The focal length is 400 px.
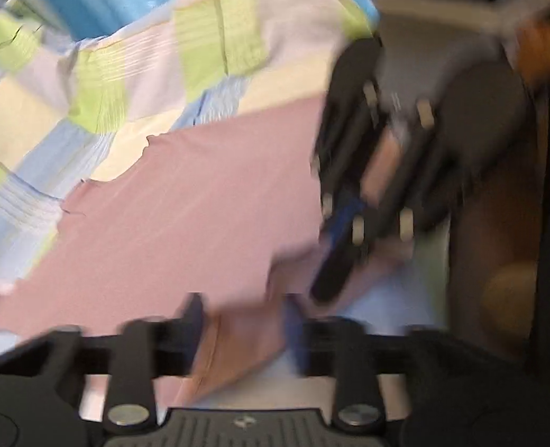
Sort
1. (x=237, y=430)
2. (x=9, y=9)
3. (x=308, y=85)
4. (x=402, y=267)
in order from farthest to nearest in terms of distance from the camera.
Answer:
1. (x=9, y=9)
2. (x=308, y=85)
3. (x=402, y=267)
4. (x=237, y=430)

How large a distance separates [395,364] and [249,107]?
45.1 cm

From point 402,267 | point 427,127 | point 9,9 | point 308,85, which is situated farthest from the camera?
point 9,9

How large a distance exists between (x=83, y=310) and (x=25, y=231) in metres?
0.295

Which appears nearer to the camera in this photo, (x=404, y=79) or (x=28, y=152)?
(x=404, y=79)

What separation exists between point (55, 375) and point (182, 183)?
36.4 cm

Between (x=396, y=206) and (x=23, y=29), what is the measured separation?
33.49 inches

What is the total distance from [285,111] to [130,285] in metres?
0.261

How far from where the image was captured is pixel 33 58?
2.101 feet

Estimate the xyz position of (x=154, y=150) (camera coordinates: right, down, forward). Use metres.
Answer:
(-0.165, -0.100, 0.524)

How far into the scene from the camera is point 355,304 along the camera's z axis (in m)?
0.242

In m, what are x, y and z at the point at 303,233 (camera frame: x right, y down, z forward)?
(0.021, 0.007, 0.290)

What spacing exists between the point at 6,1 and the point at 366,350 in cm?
103.3

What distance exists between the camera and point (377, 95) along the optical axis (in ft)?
0.600

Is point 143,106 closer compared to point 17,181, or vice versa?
point 17,181

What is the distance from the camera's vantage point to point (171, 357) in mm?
92

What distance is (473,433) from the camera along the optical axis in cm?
5.2

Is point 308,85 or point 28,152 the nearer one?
point 308,85

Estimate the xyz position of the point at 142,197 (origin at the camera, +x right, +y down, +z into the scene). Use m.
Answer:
(-0.154, -0.030, 0.444)

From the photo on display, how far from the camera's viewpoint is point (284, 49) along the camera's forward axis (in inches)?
23.11

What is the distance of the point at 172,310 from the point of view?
0.910 feet

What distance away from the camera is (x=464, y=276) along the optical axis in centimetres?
66.3

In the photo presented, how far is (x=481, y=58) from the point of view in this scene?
13.9cm
